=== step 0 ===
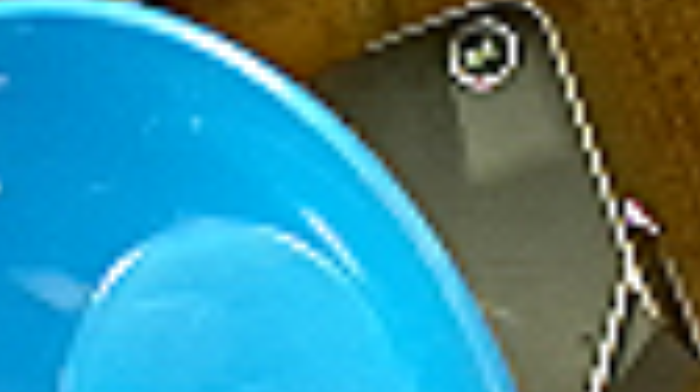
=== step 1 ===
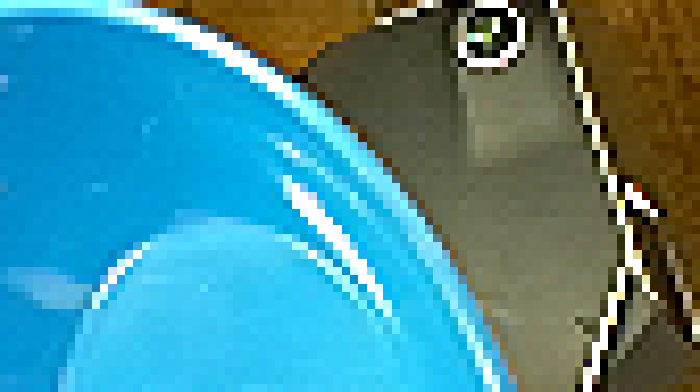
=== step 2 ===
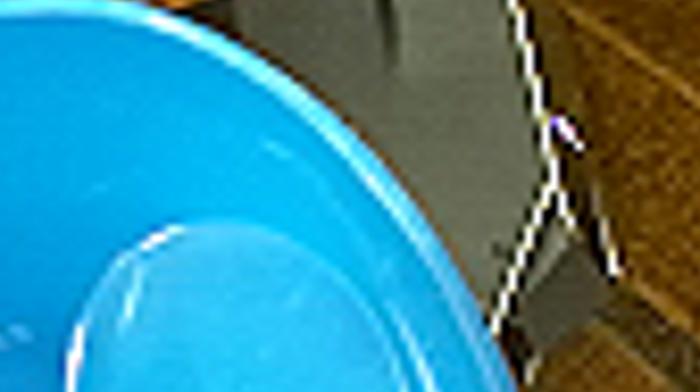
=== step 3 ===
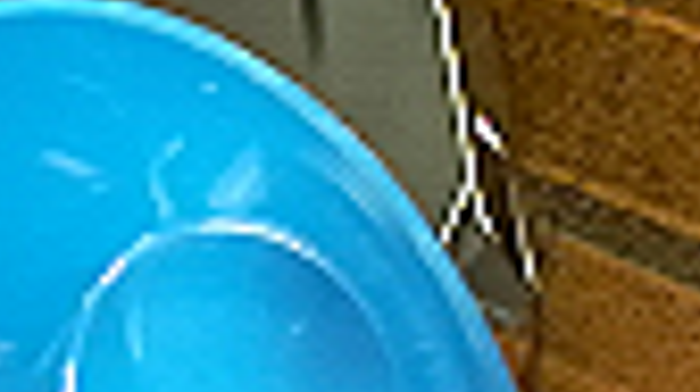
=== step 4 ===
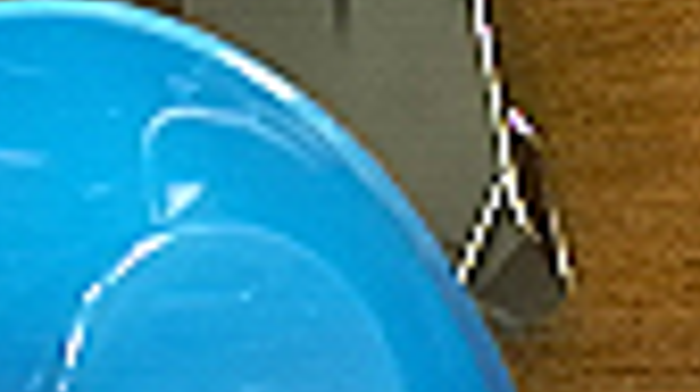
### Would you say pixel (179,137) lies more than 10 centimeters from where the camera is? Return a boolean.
true

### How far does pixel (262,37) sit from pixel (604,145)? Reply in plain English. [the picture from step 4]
The distance is about 37.4 centimeters.

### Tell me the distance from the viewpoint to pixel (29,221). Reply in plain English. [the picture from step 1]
It's 18.9 centimeters away.

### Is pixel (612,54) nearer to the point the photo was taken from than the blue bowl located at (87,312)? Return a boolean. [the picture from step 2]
false

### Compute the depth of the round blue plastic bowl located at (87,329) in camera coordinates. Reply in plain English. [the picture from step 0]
It's 19.9 centimeters away.

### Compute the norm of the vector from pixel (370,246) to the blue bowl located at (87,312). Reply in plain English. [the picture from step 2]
Around 9.7 centimeters.

